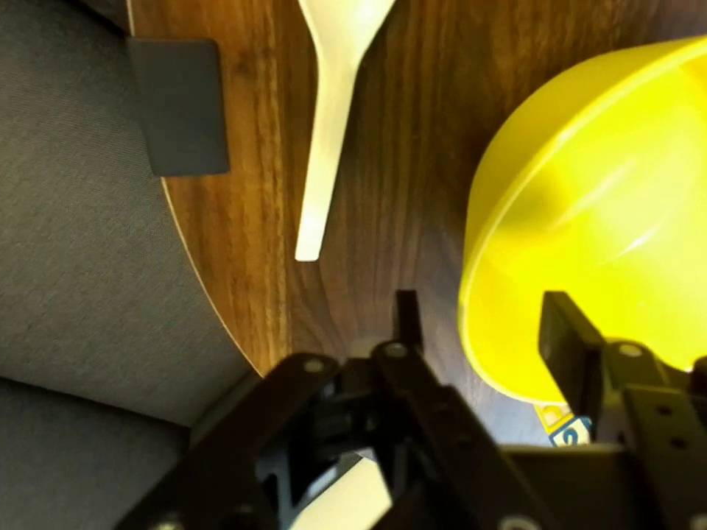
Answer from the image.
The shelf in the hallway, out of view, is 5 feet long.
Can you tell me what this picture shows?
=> A black gripper is over a brown wooden table with a yellow bowl and a pale spoon on it, next to grey upholstered seating.
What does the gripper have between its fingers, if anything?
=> Nothing that I can see.
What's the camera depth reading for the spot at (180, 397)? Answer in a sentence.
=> The distance between the lens and the spot at (180, 397) is 51 in.
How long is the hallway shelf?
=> 5 feet
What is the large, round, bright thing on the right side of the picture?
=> It is a yellow bowl.
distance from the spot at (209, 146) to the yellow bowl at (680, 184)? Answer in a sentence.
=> The vector from the spot at (209, 146) to the yellow bowl at (680, 184) has a length of 8 in.
